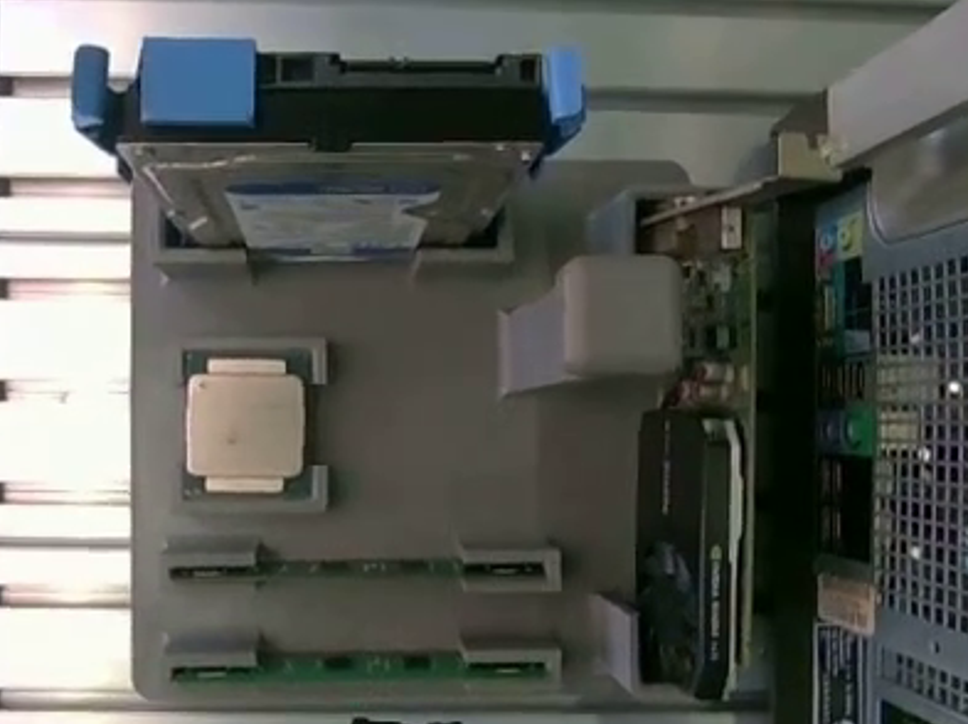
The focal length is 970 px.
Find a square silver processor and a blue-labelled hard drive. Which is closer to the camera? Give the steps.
Square silver processor: at (247, 400), depth ≈ 35.8 cm
Blue-labelled hard drive: at (274, 153), depth ≈ 23.3 cm
Comparison: 23.3 < 35.8
Closer to the camera: blue-labelled hard drive
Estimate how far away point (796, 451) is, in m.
0.37
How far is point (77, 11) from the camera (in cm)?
38.2
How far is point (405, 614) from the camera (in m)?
0.37
